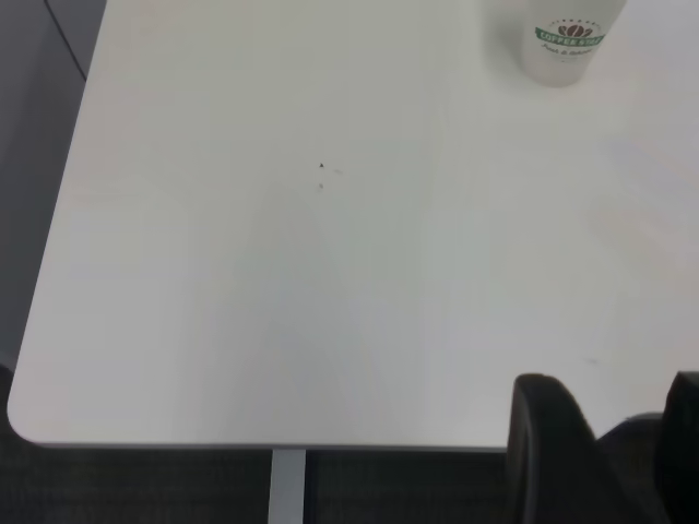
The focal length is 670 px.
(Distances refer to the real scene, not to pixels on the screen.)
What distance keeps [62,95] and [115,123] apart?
0.427 metres

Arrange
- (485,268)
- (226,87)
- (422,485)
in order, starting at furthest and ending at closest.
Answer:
(422,485)
(226,87)
(485,268)

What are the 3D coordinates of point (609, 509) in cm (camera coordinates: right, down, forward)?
(3.1, 2.9, 8.3)

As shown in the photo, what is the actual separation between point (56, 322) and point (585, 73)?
1.595ft

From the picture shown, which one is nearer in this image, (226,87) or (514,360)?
(514,360)

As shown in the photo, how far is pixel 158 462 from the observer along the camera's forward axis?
1258 millimetres

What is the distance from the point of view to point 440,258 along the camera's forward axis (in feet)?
1.711

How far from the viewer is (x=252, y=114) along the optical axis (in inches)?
22.95

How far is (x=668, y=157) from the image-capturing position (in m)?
0.559

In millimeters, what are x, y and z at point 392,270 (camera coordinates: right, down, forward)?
(28, 0, 517)

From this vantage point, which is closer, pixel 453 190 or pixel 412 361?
pixel 412 361

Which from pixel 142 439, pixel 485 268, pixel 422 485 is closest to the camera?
pixel 142 439

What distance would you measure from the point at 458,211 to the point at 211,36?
0.286m

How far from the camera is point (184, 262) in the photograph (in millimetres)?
522

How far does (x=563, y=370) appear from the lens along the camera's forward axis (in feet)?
1.581

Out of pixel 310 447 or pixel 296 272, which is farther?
pixel 296 272

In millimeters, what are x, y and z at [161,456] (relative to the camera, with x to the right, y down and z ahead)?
(-366, 351, 1262)

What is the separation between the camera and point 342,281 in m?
0.514

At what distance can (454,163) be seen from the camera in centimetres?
56.0

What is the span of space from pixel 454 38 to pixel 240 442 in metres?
0.404

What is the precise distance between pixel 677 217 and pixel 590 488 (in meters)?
0.505

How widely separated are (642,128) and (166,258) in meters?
0.409

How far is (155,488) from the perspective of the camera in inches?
48.72
